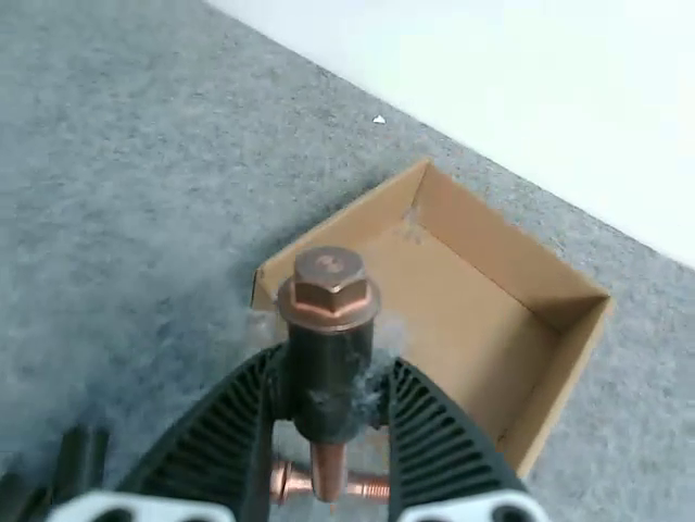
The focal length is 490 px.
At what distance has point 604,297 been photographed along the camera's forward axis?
0.300 metres

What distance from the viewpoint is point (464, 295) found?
0.334 m

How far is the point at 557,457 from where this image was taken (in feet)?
0.916

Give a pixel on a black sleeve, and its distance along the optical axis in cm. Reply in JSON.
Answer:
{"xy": [327, 364], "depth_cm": 10.5}

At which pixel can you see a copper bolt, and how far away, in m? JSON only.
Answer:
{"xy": [328, 291], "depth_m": 0.096}

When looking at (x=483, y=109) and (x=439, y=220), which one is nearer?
(x=439, y=220)

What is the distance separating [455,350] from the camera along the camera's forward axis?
304mm

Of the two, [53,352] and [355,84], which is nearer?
[53,352]

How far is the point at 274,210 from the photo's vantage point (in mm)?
340

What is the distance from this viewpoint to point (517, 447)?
0.238 meters

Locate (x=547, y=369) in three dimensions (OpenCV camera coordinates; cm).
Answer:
(11.5, 6.6, 30.1)

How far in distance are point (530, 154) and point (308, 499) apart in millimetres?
339

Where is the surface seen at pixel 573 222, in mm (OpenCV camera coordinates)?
(184, -34, 423)

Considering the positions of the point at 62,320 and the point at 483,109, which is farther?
the point at 483,109

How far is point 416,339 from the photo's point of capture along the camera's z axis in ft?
0.989

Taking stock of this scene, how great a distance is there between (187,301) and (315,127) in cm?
19.9

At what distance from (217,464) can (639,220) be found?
17.25 inches

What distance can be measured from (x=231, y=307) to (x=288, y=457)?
0.301 feet

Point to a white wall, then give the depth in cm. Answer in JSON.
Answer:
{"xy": [565, 98], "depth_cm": 39.4}

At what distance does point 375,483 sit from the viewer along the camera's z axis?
23.8 cm
